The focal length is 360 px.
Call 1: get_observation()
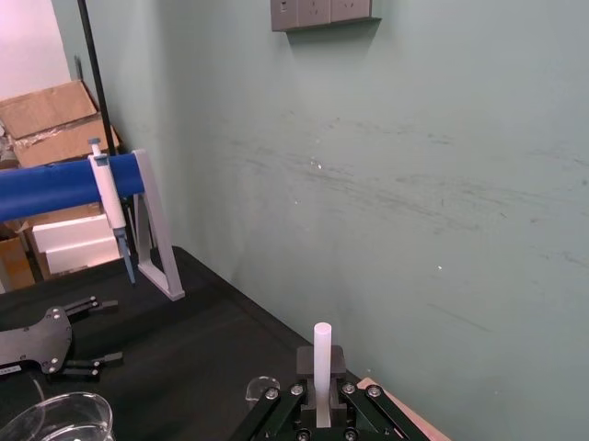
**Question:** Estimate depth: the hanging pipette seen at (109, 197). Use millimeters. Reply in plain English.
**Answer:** That's 583 millimeters.

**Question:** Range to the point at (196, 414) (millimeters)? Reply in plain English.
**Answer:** It's about 464 millimeters away.

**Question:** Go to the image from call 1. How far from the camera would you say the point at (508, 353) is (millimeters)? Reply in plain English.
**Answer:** The camera is 630 millimeters from the point at (508, 353).

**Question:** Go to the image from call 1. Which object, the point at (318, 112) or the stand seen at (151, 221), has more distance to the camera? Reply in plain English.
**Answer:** The point at (318, 112) is further.

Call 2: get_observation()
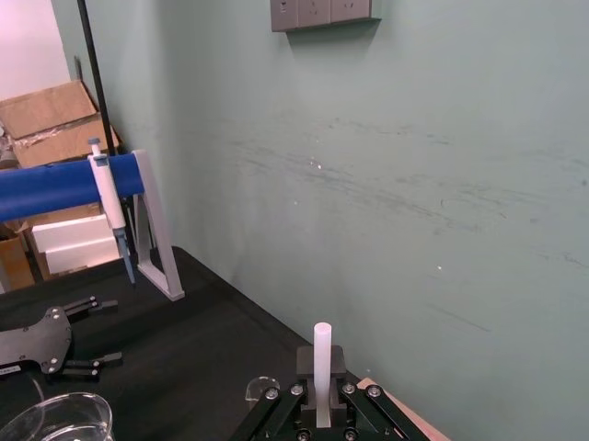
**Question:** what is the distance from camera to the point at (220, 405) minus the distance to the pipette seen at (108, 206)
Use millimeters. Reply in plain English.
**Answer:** I'd say -110 millimeters.

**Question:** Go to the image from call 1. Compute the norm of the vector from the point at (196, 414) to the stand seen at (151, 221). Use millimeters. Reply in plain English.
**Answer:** The distance is about 343 millimeters.

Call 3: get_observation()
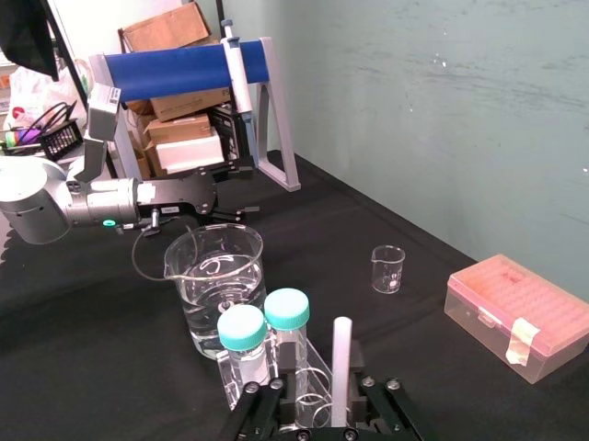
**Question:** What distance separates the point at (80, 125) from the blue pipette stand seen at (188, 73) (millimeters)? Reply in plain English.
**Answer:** Around 1008 millimeters.

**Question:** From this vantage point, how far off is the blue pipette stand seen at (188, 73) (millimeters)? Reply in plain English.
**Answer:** Maybe 595 millimeters.

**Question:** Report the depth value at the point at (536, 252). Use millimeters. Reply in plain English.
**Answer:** I'd say 721 millimeters.

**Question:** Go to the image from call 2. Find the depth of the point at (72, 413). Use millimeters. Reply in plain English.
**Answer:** The camera is 349 millimeters from the point at (72, 413).

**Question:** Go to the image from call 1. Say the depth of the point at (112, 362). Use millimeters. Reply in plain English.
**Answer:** The point at (112, 362) sits about 411 millimeters away.

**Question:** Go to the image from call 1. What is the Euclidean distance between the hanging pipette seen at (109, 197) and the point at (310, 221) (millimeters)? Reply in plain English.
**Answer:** ~488 millimeters

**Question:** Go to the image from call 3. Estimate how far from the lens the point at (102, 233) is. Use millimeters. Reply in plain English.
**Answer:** Around 630 millimeters.

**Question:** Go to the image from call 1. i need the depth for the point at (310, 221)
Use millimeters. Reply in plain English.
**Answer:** It's roughly 936 millimeters from the lens.

